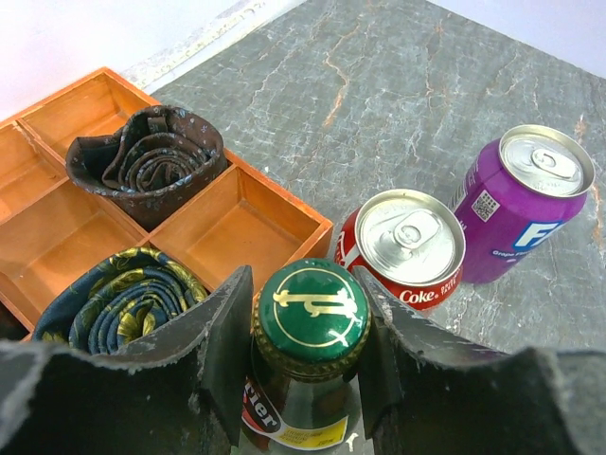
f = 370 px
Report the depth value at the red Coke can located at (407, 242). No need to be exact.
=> 18 cm.
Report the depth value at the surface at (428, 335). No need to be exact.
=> 8 cm.
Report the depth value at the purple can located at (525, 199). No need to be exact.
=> 20 cm.
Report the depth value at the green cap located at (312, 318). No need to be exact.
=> 9 cm.
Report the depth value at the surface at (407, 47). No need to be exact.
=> 45 cm.
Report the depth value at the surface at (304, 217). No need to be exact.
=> 27 cm.
